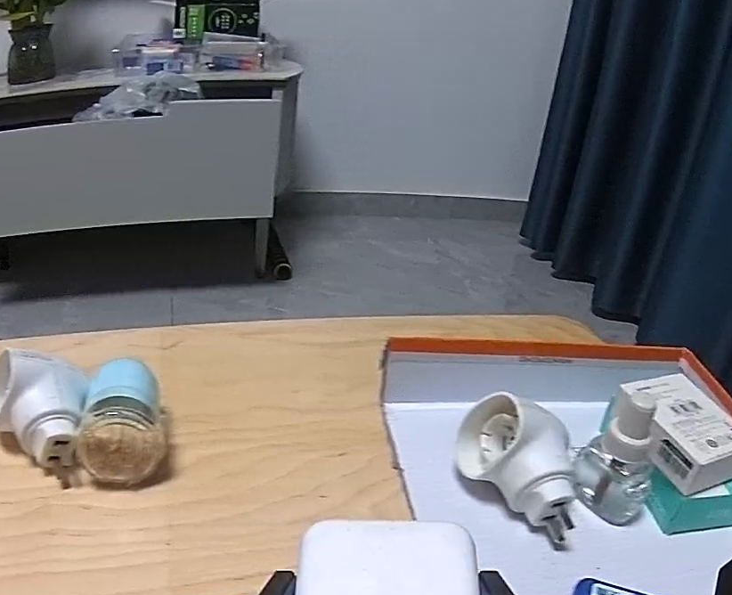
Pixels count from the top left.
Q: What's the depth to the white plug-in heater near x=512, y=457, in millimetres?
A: about 321 mm
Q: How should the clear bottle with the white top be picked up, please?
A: Please grip it gently around its body and keep it upright, as it may hold liquid.
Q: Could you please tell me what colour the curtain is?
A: The curtain is dark blue.
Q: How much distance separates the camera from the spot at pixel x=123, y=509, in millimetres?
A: about 312 mm
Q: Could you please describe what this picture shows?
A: It shows a wooden table with white plug-in devices, a jar with a light blue lid, and an open box lid holding a small clear bottle and some boxes, with a cabinet and a curtain behind.
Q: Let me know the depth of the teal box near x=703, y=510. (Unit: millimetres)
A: about 322 mm
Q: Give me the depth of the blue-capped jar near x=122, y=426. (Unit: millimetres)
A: about 315 mm
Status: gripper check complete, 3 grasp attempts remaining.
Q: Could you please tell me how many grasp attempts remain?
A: 3 grasp attempts
